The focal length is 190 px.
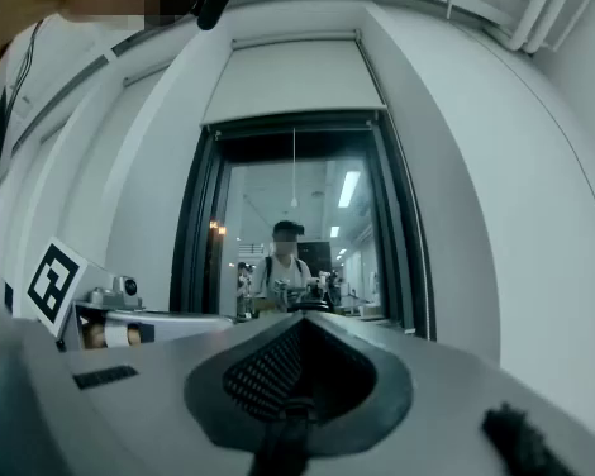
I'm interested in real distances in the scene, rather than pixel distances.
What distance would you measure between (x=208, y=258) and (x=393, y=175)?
72.7cm

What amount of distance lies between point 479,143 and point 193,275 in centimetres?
87.2

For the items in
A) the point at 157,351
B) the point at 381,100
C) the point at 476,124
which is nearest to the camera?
the point at 157,351

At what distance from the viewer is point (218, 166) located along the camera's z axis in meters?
0.724

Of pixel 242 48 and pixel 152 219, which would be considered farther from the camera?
pixel 242 48

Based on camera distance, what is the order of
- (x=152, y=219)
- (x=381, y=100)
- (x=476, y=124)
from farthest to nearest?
(x=381, y=100), (x=152, y=219), (x=476, y=124)

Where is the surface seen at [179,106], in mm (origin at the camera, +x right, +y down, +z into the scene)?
(-414, -436, 509)

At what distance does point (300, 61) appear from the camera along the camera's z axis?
0.702 meters

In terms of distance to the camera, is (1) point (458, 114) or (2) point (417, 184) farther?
(2) point (417, 184)

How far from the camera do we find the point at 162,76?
47.4 centimetres

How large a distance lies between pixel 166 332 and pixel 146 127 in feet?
1.822

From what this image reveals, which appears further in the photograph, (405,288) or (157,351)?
(405,288)

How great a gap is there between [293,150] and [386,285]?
2.138 ft

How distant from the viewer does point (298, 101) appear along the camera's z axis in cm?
62.1

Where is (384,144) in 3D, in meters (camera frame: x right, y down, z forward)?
(0.318, -0.338, 0.608)

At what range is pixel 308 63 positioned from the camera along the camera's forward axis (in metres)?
0.692

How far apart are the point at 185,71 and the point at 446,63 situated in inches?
36.37

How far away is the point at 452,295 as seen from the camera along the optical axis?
364 millimetres

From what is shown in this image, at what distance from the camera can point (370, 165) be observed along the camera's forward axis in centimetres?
69.1

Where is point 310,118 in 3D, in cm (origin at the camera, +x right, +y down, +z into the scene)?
(4.8, -45.6, 64.4)

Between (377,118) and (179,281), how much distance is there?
3.050 ft

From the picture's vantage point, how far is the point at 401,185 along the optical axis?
53.9 centimetres

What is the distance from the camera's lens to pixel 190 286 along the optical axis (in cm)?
57.5
